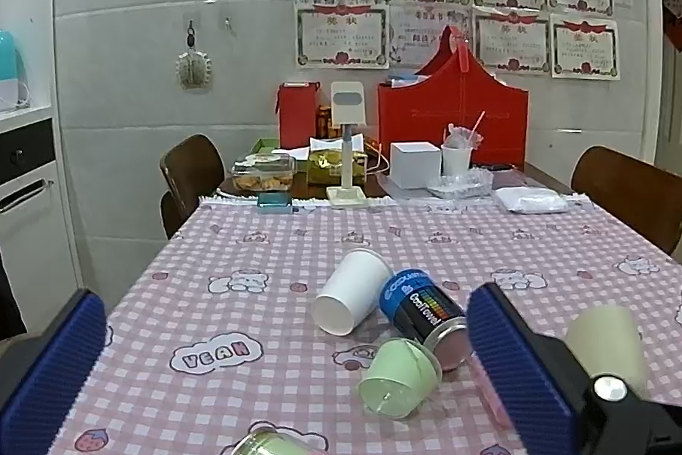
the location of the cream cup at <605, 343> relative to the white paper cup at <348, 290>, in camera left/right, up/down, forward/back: 20.4 centimeters right, 1.9 centimeters down and 16.8 centimeters back
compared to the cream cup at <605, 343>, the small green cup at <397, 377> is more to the left in this shot.
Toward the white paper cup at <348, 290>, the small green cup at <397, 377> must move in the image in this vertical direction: up.
